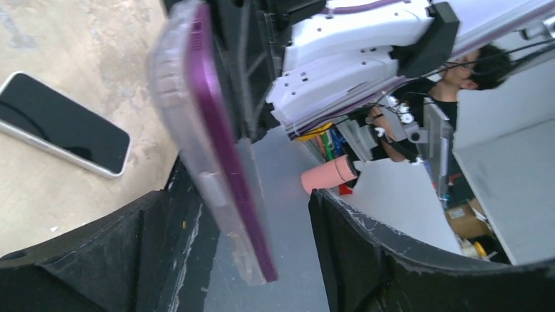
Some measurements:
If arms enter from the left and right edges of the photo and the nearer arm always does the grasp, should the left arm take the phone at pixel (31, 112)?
yes
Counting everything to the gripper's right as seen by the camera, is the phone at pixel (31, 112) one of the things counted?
no
